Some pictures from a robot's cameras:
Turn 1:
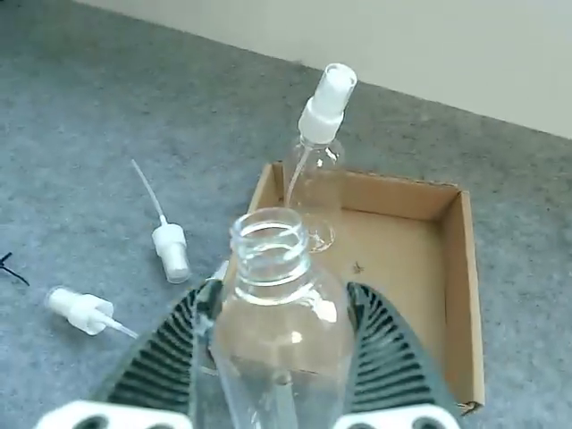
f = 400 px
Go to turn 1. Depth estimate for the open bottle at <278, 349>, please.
104 millimetres
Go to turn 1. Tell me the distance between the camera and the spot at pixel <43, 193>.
351 millimetres
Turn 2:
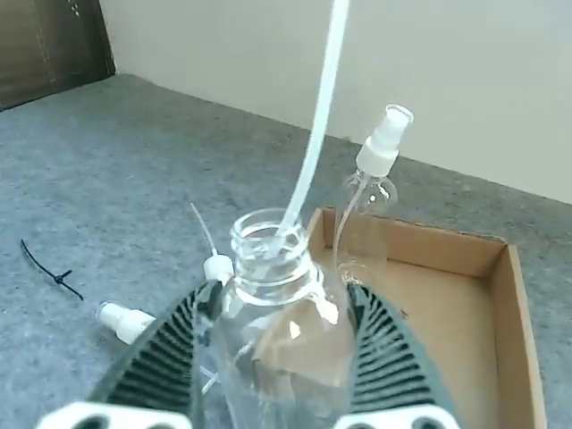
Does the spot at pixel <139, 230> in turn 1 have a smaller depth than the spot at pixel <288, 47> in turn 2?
Yes
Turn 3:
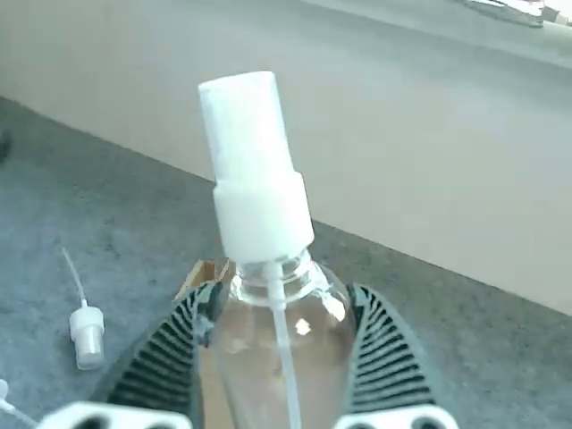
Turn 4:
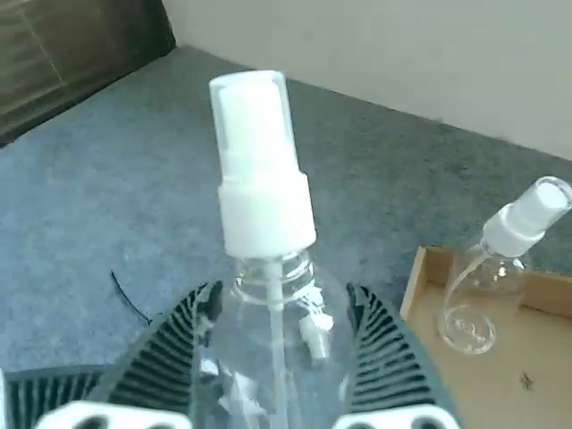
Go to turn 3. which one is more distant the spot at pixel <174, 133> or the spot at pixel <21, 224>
The spot at pixel <174, 133>
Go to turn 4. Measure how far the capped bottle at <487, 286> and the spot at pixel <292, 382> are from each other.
167 millimetres
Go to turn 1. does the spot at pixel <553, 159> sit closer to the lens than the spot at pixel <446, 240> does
No
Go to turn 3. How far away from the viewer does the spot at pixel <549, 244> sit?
433 millimetres
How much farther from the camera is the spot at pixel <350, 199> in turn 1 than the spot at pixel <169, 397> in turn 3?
248 millimetres
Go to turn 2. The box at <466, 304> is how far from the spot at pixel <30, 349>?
312 millimetres
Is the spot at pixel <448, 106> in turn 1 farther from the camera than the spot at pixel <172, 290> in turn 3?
Yes
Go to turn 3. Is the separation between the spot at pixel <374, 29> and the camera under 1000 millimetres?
Yes
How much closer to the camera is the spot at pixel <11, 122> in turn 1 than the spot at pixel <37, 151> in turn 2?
83 millimetres
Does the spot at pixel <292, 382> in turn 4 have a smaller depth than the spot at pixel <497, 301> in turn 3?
Yes
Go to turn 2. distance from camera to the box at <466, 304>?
308 millimetres
